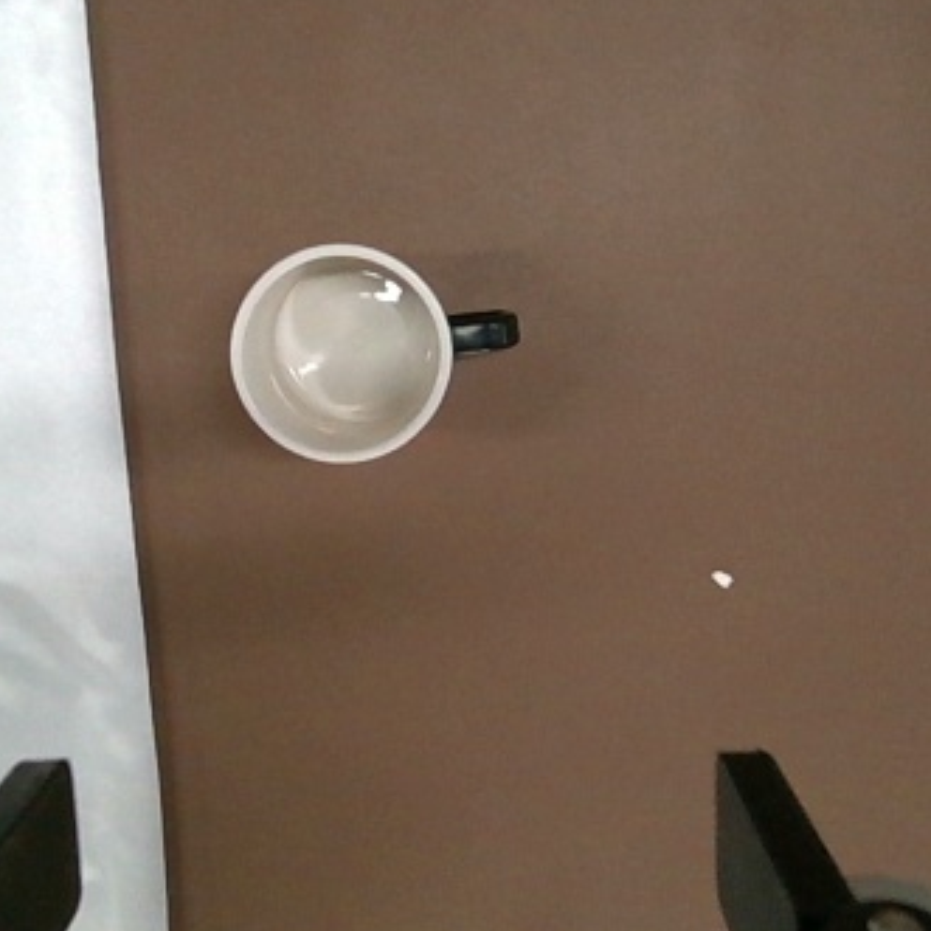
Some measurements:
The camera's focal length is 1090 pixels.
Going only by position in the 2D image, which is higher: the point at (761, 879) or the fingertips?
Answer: the fingertips
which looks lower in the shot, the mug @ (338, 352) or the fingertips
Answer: the fingertips
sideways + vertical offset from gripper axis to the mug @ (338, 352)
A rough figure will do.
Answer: left: 5 cm; up: 3 cm
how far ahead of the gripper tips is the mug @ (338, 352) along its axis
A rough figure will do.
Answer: 39 cm
